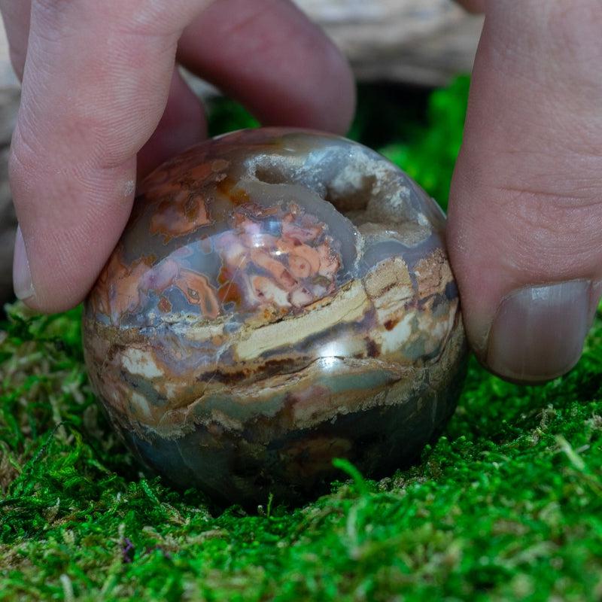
Along the viewing direction, how far away is the polished stone sphere at column 276, row 317? Tell me briefly.

About 168 mm.

What's the depth to the spot at column 188, row 361? Tell me briefly.

Somewhere near 170 mm.

I want to know how far the spot at column 323, row 424 is from the camera. Tell me briefly.

Roughly 172 mm from the viewpoint.

The spot at column 506, row 265 — depth? Tell me briefly.

That's 177 mm.

